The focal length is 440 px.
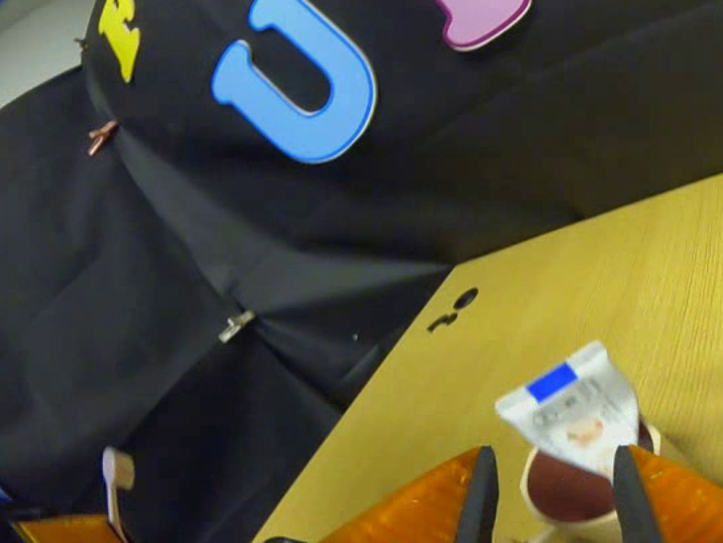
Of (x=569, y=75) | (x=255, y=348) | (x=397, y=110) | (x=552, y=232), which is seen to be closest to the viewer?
(x=569, y=75)

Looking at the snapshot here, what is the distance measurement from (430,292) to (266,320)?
43.7 centimetres

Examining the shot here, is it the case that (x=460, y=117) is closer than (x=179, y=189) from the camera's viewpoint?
Yes

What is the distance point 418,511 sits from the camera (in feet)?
0.344

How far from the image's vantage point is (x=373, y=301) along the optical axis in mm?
963

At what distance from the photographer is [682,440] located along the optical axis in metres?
0.204

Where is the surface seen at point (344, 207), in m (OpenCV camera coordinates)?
(-0.037, -0.131, 0.805)

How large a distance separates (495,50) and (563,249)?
13.25 inches

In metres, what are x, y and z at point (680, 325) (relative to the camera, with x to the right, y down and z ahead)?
(0.256, 0.054, 0.280)

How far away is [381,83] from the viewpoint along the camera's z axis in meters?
0.539

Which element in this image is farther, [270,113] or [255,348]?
[255,348]

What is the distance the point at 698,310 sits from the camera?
0.273 metres

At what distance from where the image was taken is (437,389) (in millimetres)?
547

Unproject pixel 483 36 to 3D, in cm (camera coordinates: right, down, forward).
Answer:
(11.0, -30.2, 41.3)

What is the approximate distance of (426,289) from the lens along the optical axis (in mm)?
903

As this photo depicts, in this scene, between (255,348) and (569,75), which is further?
(255,348)

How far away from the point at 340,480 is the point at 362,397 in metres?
0.200

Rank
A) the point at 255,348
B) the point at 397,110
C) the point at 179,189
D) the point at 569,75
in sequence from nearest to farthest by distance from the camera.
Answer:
the point at 569,75 < the point at 397,110 < the point at 179,189 < the point at 255,348

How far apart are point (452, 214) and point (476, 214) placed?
4.2 centimetres

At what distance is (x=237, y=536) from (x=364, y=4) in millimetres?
1486

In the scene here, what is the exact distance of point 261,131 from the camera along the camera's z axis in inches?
28.93

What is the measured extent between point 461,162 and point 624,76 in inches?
10.48

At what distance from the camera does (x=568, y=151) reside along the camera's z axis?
477mm
